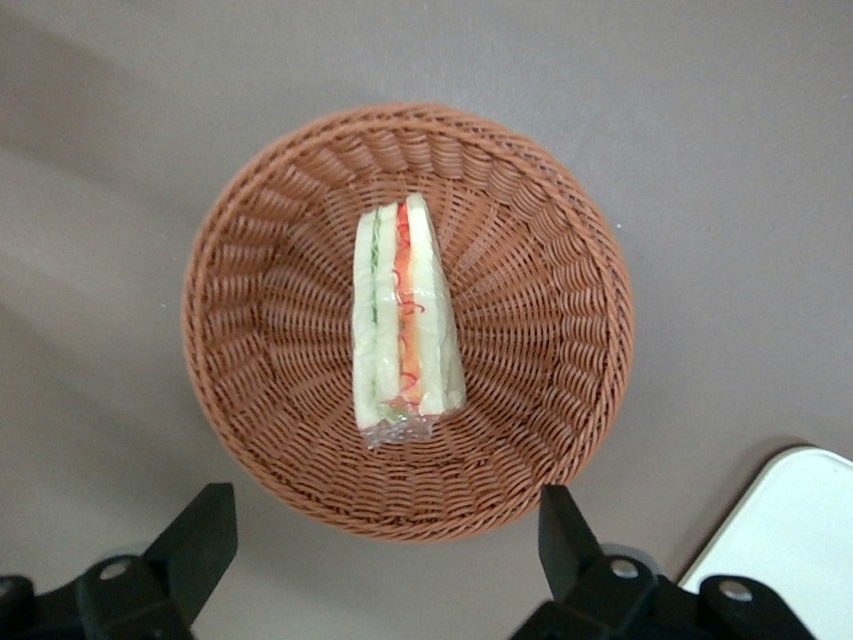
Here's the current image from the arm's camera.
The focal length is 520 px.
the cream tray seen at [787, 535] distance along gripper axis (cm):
22
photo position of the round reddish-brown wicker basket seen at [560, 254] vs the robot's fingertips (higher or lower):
higher
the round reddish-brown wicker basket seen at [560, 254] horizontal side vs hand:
right
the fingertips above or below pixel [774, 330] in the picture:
below
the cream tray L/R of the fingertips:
right
